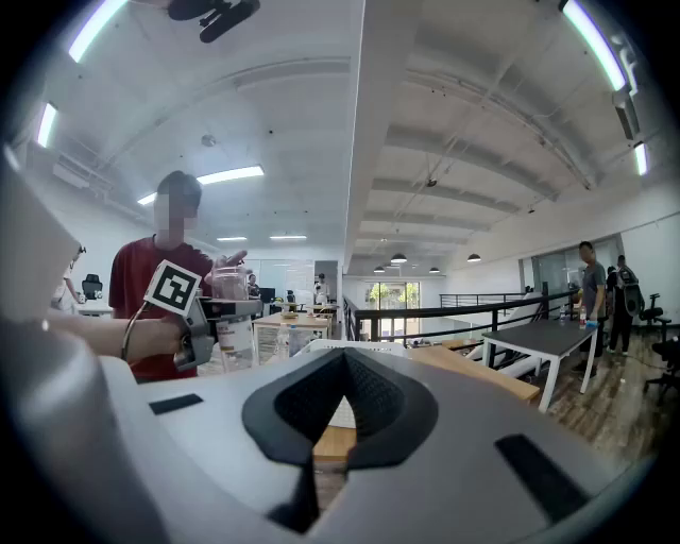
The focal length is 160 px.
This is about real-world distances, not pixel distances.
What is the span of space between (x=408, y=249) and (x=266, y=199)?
5.711 meters

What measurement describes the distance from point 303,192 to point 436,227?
4.698m

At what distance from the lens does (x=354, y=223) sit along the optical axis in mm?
2295

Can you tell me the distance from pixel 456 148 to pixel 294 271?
5.707 meters

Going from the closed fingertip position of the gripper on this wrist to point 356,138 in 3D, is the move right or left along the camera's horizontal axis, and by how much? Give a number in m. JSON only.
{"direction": "right", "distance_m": 0.084}

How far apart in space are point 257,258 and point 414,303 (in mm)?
6616

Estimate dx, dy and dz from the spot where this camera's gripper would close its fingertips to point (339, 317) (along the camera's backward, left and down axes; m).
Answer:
(-5.780, 0.198, 1.691)

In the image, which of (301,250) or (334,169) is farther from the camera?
(301,250)

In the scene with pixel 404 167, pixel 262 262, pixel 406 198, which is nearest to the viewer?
pixel 404 167

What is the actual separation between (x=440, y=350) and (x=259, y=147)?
151.97 inches

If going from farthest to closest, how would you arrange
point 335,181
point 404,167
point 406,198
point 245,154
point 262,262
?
1. point 262,262
2. point 406,198
3. point 335,181
4. point 404,167
5. point 245,154

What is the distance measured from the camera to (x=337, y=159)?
2.803 meters

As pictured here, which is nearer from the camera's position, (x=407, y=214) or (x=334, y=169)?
(x=334, y=169)

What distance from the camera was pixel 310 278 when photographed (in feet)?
18.786

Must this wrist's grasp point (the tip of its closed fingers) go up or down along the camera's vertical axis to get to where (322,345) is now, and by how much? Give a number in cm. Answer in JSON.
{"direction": "down", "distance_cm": 25.9}

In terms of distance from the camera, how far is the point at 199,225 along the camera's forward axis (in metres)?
4.563

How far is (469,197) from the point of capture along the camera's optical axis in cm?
356.9

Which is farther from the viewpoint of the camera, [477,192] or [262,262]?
[262,262]

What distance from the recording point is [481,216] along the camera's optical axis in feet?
14.382

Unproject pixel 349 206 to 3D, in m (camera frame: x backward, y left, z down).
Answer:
(-1.817, -0.048, -0.753)

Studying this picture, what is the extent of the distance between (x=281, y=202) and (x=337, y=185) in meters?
1.769

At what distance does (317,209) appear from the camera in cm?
470.6

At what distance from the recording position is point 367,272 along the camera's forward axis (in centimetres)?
663.3

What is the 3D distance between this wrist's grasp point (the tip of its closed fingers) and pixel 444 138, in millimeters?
3429

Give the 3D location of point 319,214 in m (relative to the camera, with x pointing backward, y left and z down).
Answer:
(-4.958, 0.822, -1.811)

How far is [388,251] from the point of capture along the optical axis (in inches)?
263.08

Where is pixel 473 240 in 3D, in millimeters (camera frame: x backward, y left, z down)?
(-5664, -5385, -1260)
